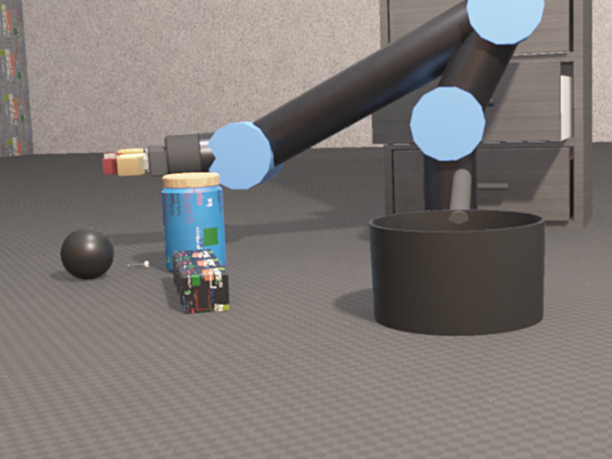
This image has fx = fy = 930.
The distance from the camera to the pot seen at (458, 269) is 82cm.
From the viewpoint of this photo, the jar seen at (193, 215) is 119cm away.
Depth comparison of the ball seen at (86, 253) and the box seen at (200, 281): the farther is the ball.
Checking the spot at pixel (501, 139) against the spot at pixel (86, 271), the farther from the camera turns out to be the spot at pixel (501, 139).
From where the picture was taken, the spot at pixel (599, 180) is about 229cm away.
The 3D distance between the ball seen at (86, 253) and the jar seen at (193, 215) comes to 14cm.
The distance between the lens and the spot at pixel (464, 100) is 120cm.
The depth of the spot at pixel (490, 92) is 123cm.
